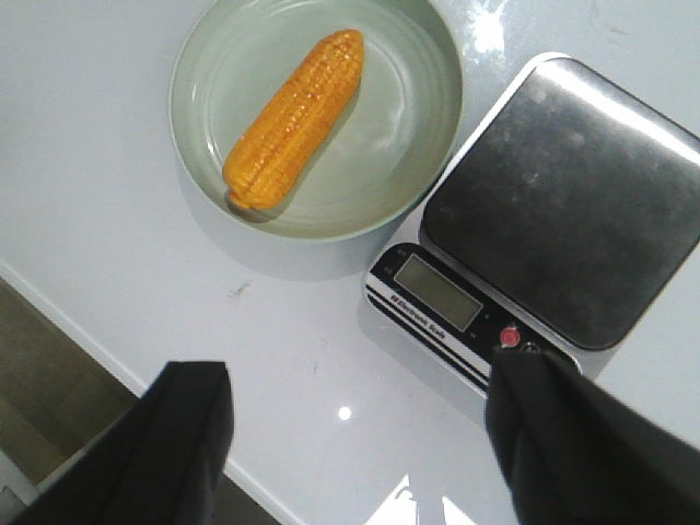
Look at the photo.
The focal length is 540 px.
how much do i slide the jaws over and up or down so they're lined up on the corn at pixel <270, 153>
Left by 5.2 cm, up by 0.9 cm
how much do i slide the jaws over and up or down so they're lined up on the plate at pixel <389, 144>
Right by 2.4 cm, up by 0.9 cm
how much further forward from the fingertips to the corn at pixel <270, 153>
Approximately 23.6 cm
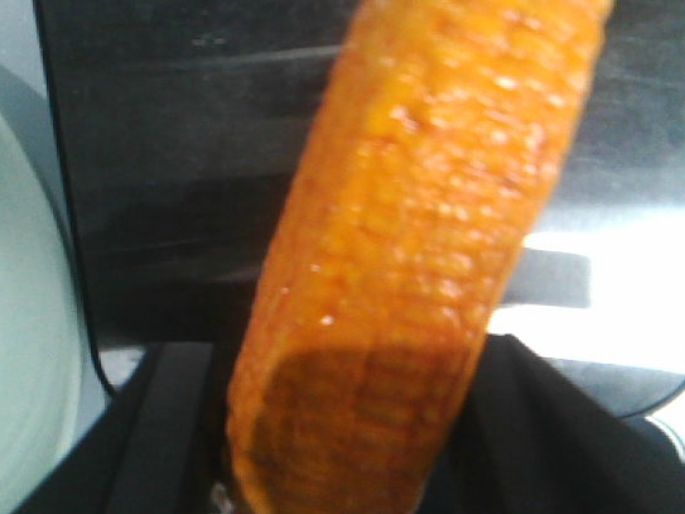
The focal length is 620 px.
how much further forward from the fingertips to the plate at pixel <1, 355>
Approximately 5.4 cm
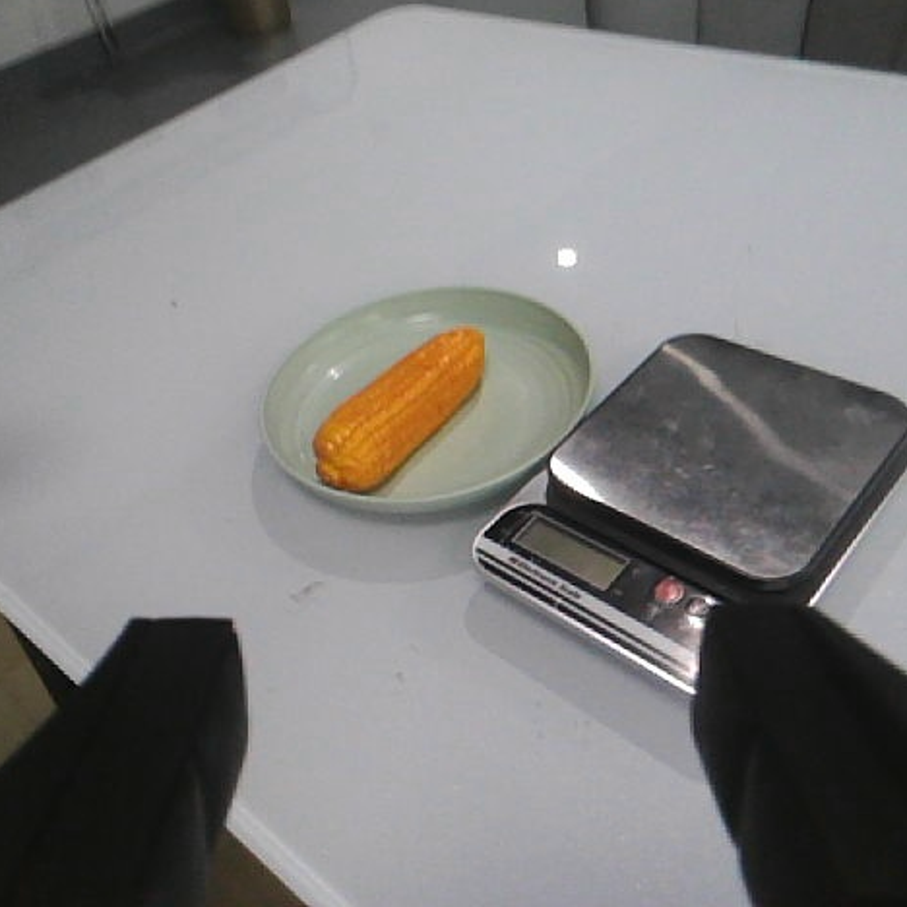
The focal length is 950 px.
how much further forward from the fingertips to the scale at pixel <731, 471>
Approximately 31.8 cm
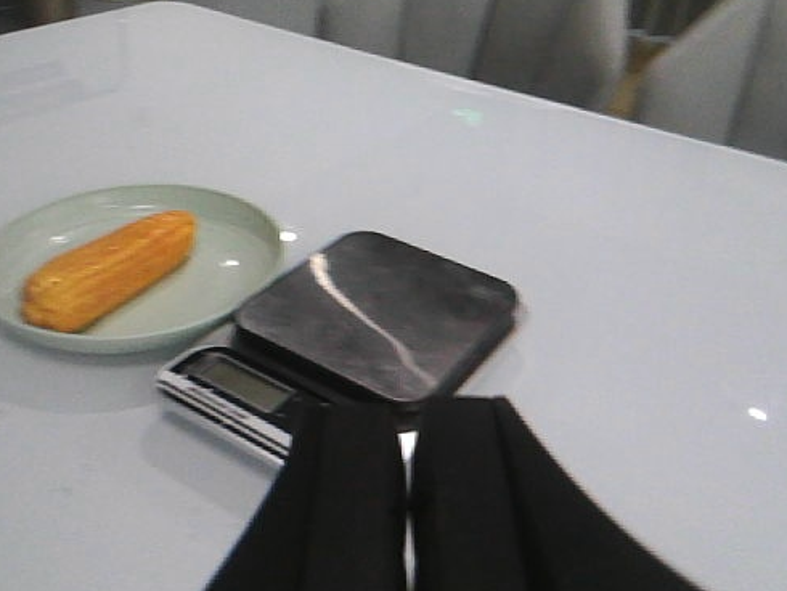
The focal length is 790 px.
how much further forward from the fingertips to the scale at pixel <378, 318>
Approximately 32.6 cm
